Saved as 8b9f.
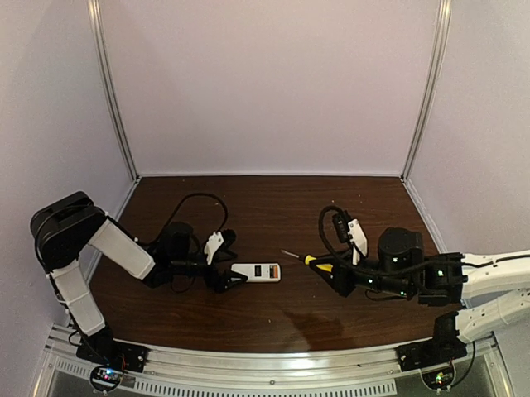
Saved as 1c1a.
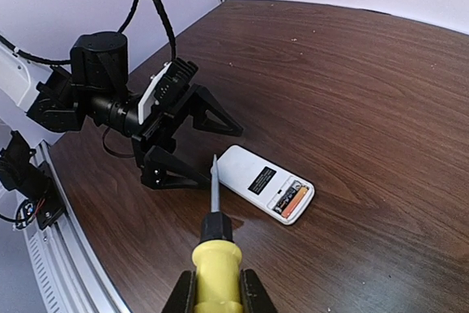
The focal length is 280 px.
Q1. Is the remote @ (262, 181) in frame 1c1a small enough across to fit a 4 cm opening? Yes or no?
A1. no

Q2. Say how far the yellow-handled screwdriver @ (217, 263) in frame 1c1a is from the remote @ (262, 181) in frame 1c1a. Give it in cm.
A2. 23.9 cm

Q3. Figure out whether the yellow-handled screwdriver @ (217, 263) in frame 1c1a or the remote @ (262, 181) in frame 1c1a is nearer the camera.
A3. the yellow-handled screwdriver

